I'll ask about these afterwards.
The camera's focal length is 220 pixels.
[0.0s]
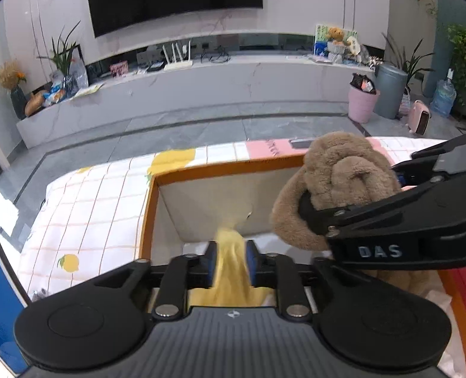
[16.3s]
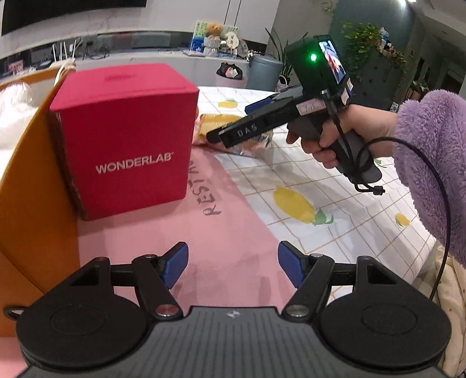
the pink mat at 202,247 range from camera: 0.19 metres
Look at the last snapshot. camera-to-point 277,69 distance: 1.53 metres
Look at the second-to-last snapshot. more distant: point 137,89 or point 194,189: Point 137,89
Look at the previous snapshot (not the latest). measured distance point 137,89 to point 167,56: 0.32 metres
